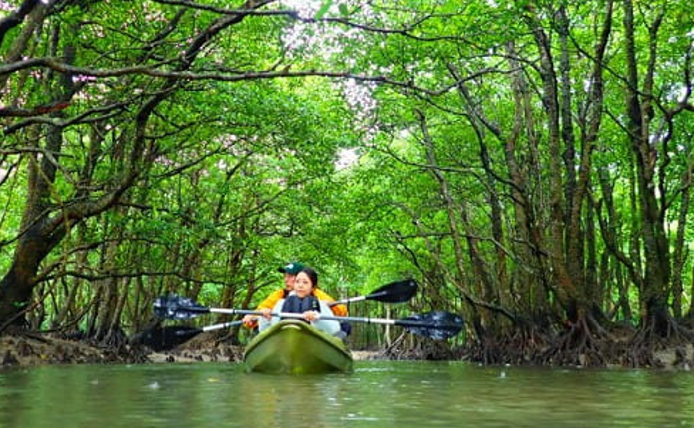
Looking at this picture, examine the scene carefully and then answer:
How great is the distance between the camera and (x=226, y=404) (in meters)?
4.90

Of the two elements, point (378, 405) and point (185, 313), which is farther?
point (185, 313)

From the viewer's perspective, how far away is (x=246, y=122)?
36.9ft

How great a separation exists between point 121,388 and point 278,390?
4.85 ft

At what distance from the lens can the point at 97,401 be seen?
506cm

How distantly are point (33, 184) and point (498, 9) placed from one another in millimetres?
8587

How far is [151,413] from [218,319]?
19.6 meters

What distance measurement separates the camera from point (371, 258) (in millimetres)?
23610

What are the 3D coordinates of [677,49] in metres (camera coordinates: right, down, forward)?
(5.48, -2.74, 11.87)

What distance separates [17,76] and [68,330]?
18.5ft

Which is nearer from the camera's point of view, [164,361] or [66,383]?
[66,383]

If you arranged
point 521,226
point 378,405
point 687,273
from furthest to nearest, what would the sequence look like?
point 687,273, point 521,226, point 378,405

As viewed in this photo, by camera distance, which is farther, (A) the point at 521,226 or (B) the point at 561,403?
(A) the point at 521,226

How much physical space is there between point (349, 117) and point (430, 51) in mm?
3623

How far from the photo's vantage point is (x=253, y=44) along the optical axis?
12807mm

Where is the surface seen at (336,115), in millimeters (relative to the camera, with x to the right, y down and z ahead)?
(-226, -2061, 14848)

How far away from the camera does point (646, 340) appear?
11309 millimetres

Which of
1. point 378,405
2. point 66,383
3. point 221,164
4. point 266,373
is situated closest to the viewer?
point 378,405

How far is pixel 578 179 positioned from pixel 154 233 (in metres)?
7.55

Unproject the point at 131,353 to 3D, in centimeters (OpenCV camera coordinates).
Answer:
(-448, 290, 1474)

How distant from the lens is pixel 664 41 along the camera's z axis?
44.3 feet

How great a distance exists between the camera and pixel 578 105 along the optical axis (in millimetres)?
15379

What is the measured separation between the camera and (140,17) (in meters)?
11.1
